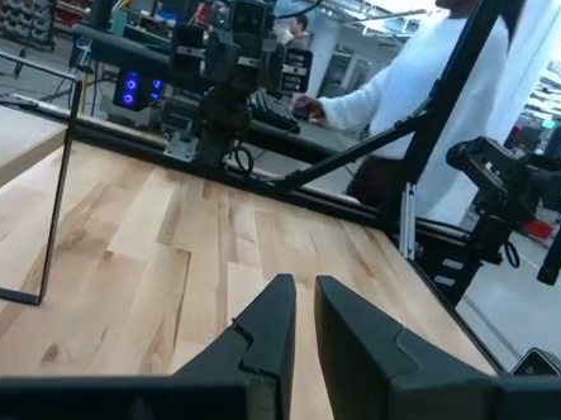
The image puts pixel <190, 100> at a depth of 70.1 centimetres.
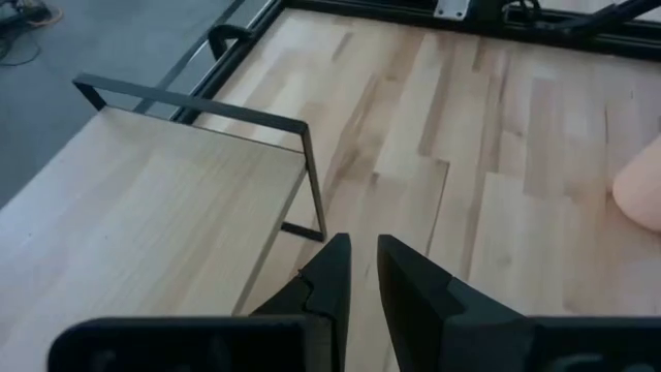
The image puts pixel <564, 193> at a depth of 38.0 centimetres.
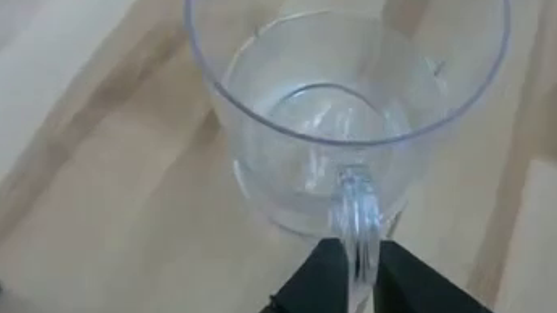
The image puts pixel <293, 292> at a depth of 7.9 centimetres.
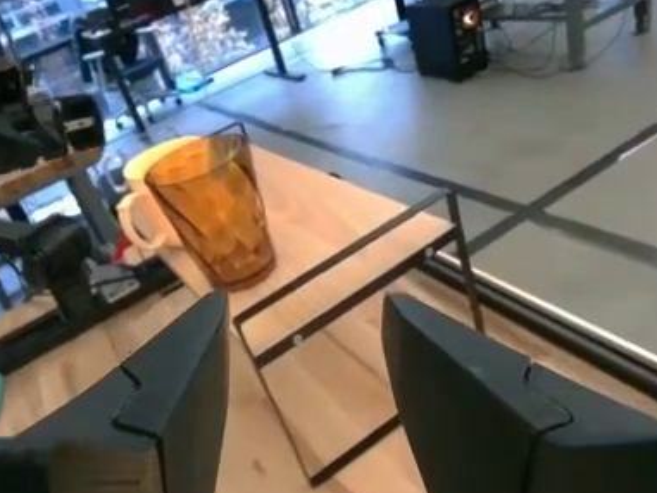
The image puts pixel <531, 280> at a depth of 194.6 centimetres.
